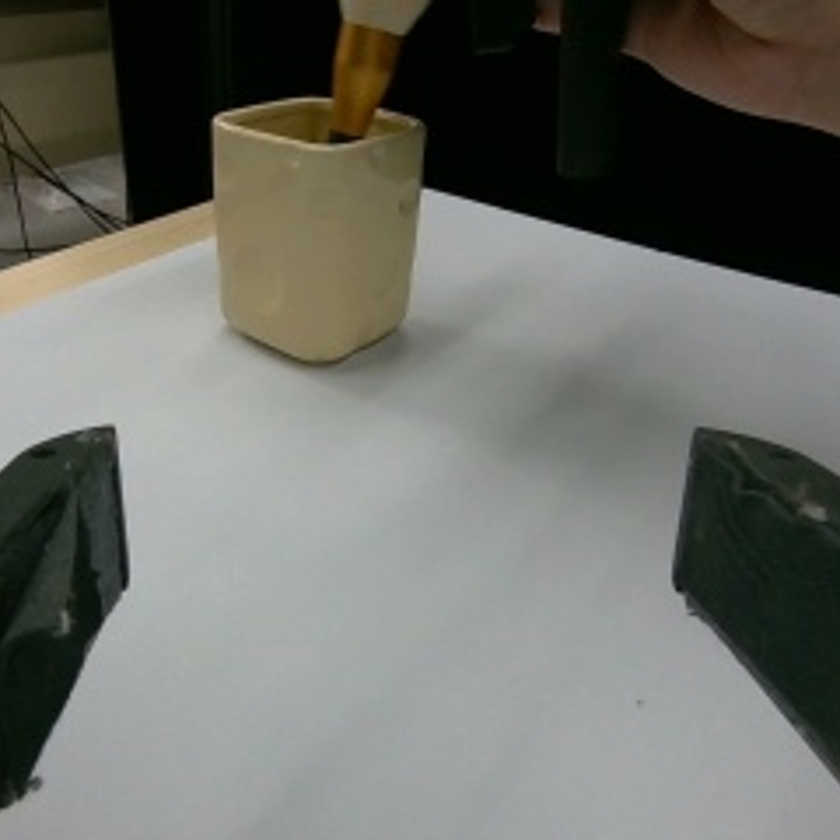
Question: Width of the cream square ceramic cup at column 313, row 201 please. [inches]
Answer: Approx. 3.8 inches

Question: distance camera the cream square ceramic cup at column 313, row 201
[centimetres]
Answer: Approx. 33.4 centimetres

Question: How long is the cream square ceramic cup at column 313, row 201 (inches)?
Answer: Approx. 5.4 inches

